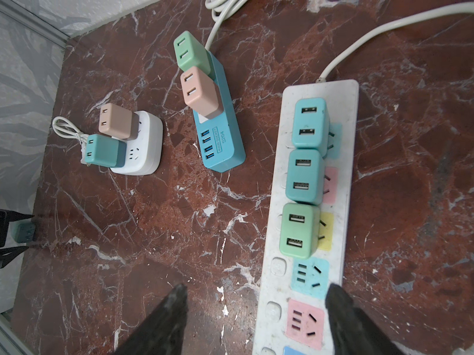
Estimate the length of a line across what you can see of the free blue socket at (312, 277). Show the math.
True span ≈ 3.4 cm
Opposite edges: (292, 275), (328, 279)
Span in the image = √((328 − 292)² + (279 − 275)²) = 36 px
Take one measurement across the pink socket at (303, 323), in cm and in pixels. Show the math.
True span ≈ 3.4 cm
Opposite edges: (287, 322), (323, 326)
Span in the image = √((323 − 287)² + (326 − 322)²) = 36 px
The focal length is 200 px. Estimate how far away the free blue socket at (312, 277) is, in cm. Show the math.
Depth = focal length × true span ÷ span in the image = 200 × 3.4 ÷ 36 = 18.9 cm
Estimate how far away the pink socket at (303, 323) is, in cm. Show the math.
Depth = focal length × true span ÷ span in the image = 200 × 3.4 ÷ 36 = 18.9 cm
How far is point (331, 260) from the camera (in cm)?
18.9
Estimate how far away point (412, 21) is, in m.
0.208
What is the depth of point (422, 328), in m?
0.180
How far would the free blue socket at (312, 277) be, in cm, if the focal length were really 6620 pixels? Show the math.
Depth = focal length × true span ÷ span in the image = 6620 × 3.4 ÷ 36 = 625.2 cm
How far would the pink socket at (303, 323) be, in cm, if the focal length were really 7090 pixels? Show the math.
Depth = focal length × true span ÷ span in the image = 7090 × 3.4 ÷ 36 = 669.6 cm
